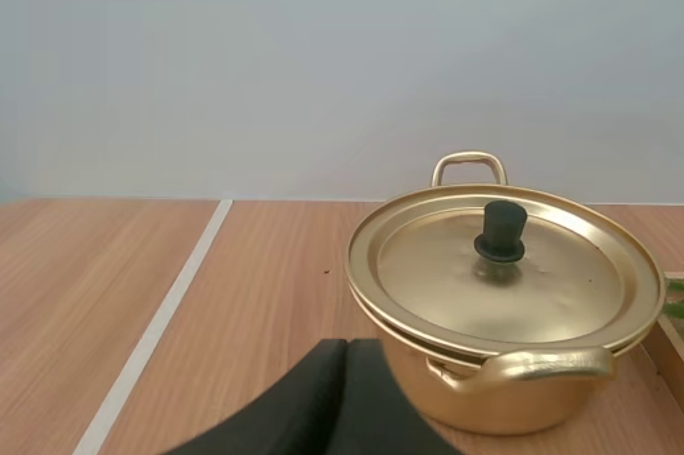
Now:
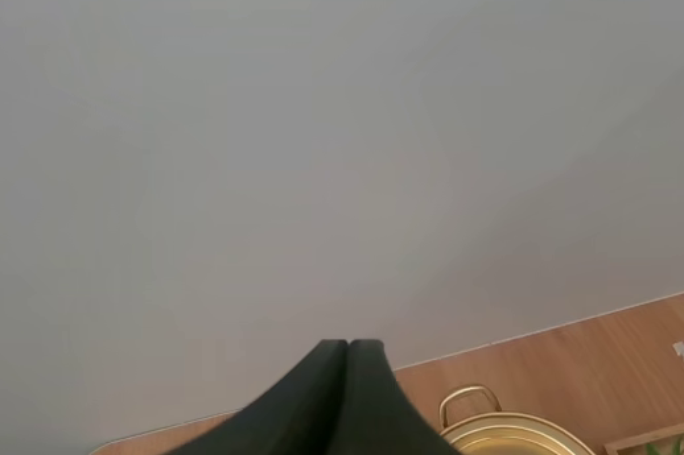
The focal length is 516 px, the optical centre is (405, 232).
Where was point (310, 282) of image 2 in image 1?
[325, 10]
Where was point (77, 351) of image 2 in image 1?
[43, 23]
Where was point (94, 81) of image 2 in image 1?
out of view
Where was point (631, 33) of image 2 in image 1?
out of view
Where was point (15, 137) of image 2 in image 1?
out of view
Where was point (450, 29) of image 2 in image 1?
out of view
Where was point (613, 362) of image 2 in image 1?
[643, 237]
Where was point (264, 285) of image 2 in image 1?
out of view
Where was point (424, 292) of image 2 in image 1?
[446, 79]
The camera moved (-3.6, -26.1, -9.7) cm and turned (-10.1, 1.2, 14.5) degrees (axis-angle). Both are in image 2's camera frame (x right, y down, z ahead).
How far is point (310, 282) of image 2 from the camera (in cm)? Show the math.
Same point in image 1: (325, 10)
Lens distortion: small
Corrected for the turn = (325, 10) rotated by (10.1, -1.2, -14.5) degrees = (235, -76)
Parallax in y = -76 - 282 = -358 px
Pixels from centre = -76 - 232 = -308 px
Depth = (focal length · move down - pixels from centre · move ahead) / parallax = (516 · (-26.1) - (-308) · (-9.7)) / (-358) = (-13467.6 - 2987.6) / (-358) = -16455.2 / (-358) = 46.0 cm
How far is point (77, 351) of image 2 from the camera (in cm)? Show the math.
Same point in image 1: (43, 23)
Lens distortion: small
Corrected for the turn = (43, 23) rotated by (10.1, -1.2, -14.5) degrees = (-59, 17)
Parallax in y = 17 - 351 = -334 px
Pixels from centre = 17 - 232 = -215 px
Depth = (focal length · move down - pixels from centre · move ahead) / parallax = (516 · (-26.1) - (-215) · (-9.7)) / (-334) = (-13467.6 - 2085.5) / (-334) = -15553.1 / (-334) = 46.6 cm
